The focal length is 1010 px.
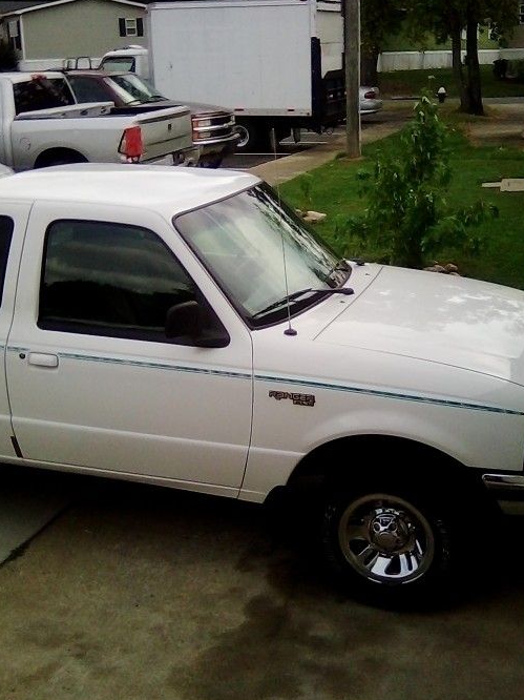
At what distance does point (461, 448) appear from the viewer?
158 inches

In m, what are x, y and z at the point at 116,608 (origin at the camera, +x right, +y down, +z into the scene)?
(-0.63, 1.11, 4.37)

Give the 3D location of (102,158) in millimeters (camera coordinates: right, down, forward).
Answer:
(-1952, -2344, 12426)

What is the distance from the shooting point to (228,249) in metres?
4.69

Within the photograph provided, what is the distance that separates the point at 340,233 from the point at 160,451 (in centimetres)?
438

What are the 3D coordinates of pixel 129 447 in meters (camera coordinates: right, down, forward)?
(-0.59, 0.44, 4.57)

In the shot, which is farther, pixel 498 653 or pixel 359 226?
pixel 359 226

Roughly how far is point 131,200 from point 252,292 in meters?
0.72

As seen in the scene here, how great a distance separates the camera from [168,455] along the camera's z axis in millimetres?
4516

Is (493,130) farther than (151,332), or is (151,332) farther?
(493,130)

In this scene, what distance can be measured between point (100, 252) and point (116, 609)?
1582mm

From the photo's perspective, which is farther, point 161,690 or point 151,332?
point 151,332

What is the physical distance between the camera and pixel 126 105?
15775 millimetres

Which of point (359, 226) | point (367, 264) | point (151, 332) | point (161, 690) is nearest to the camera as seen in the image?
point (161, 690)

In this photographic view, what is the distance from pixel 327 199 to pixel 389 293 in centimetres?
921

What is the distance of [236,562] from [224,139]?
1363 centimetres

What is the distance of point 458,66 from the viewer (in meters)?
28.1

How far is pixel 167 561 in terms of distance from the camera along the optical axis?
187 inches

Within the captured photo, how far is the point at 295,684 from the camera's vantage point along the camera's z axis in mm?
3805

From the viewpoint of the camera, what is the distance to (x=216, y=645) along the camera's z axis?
4081mm

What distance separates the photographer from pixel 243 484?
4445 mm

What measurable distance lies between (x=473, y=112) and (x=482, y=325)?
24169 mm

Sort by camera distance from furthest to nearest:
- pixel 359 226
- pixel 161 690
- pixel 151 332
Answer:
pixel 359 226 > pixel 151 332 > pixel 161 690
